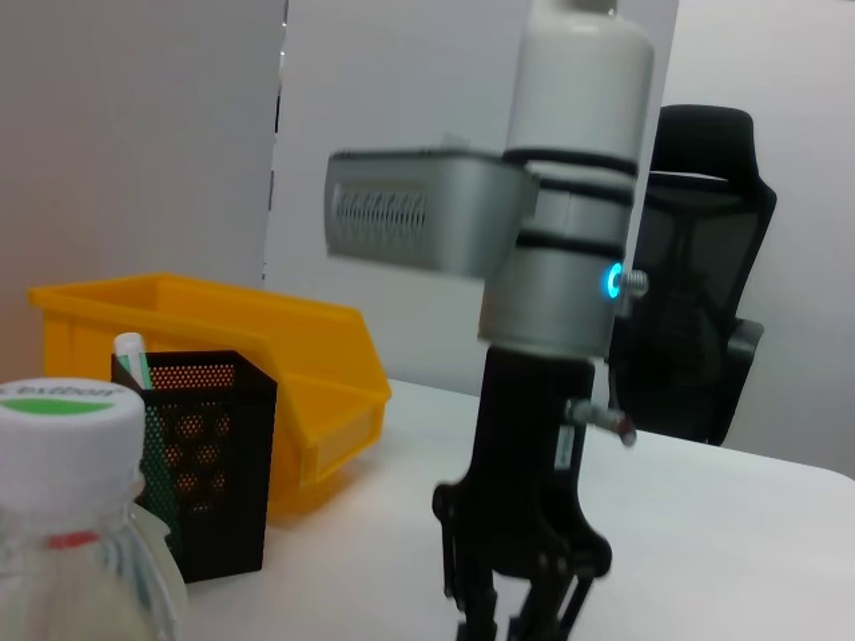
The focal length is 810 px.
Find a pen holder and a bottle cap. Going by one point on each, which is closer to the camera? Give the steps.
Pen holder: at (209, 454), depth ≈ 42.2 cm
Bottle cap: at (60, 415), depth ≈ 15.4 cm
Compare the depths: 15.4 < 42.2
Answer: bottle cap
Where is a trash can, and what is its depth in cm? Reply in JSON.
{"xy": [267, 347], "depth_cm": 48.8}
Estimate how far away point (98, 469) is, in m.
0.156
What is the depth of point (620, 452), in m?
0.735
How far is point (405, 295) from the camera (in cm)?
89.5
